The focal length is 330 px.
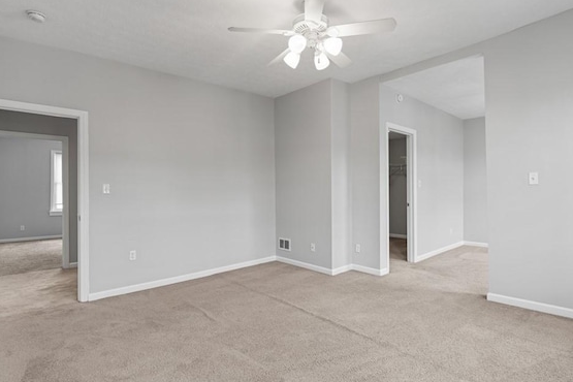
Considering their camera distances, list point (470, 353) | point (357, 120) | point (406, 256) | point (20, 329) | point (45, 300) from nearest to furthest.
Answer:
point (470, 353) → point (20, 329) → point (45, 300) → point (357, 120) → point (406, 256)

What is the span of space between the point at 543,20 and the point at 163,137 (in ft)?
13.5

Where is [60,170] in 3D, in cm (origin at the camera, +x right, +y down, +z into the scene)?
(-546, -49, 816)

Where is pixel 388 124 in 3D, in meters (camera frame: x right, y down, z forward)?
(1.43, -0.93, 4.61)

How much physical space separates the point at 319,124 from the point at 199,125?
1.63 m

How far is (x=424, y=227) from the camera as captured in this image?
544 cm

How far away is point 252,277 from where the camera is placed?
4.39 meters

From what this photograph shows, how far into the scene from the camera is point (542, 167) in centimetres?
298

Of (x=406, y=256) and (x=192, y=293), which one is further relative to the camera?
(x=406, y=256)

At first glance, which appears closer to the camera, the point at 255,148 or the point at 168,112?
the point at 168,112

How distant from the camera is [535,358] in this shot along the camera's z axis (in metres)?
2.20

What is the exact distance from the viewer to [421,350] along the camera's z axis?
2367mm

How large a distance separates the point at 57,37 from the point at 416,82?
4.09m

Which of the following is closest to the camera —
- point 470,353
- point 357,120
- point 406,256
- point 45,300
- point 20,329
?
point 470,353

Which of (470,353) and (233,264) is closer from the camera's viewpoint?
(470,353)

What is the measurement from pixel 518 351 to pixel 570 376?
325mm

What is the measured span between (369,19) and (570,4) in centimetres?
164

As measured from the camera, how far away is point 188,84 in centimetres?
438

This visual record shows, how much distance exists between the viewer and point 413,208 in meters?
5.12

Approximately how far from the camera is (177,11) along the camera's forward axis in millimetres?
2776

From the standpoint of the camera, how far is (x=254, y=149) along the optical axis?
16.7 feet

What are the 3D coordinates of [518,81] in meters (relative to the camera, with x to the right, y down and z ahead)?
(2.20, -1.04, 3.11)

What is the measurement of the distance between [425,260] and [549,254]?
2400 millimetres
